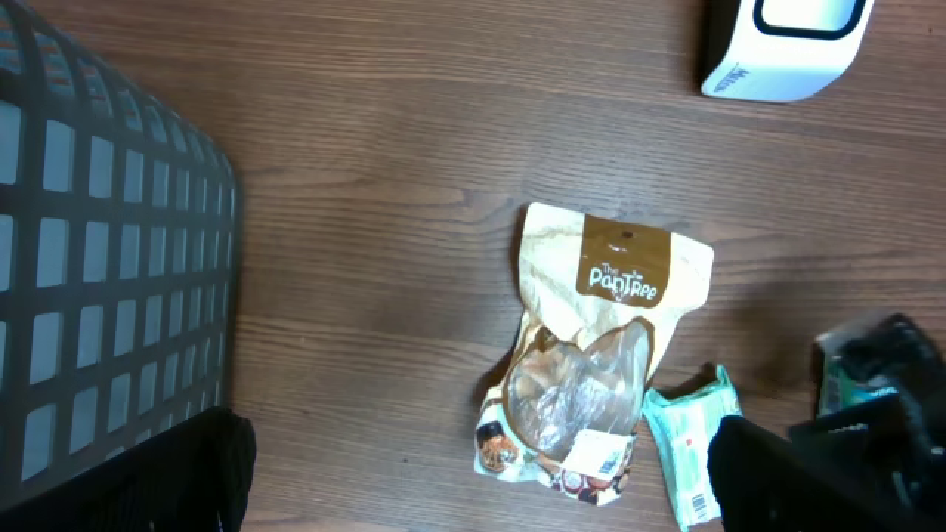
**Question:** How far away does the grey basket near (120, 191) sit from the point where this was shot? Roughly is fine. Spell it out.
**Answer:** twenty-two centimetres

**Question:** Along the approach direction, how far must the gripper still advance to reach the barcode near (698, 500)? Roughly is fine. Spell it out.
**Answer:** nineteen centimetres

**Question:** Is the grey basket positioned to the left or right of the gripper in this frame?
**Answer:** left

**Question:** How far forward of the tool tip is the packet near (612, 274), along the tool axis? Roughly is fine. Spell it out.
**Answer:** twenty-four centimetres

